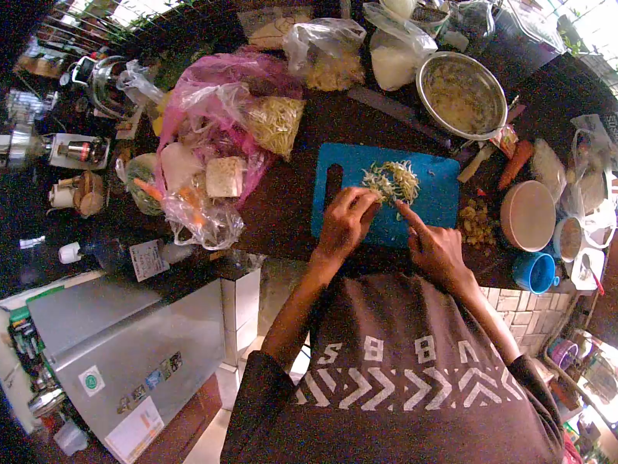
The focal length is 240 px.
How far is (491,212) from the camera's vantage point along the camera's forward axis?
15.67 inches

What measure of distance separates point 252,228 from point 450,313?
1.333 ft

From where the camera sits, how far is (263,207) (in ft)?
1.607

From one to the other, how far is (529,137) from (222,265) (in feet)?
4.371

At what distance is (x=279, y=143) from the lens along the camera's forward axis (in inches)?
17.30

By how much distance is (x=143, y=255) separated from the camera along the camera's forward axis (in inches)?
35.58

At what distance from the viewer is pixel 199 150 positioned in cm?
45.5

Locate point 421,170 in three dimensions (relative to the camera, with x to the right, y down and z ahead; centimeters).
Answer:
(22.2, -12.5, 42.8)

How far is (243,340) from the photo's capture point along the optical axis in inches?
51.99

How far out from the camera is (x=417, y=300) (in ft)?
0.996

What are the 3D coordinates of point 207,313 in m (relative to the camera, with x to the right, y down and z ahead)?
(-0.534, 0.410, 1.102)

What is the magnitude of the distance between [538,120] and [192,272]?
1435 millimetres

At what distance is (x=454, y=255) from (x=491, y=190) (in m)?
0.200

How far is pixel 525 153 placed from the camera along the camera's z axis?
354 mm

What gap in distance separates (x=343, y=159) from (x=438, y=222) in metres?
0.231

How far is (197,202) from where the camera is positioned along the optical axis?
464 millimetres

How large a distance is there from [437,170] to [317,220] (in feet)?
0.880

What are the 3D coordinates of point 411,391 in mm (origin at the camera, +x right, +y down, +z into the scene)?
(88, 143, 162)
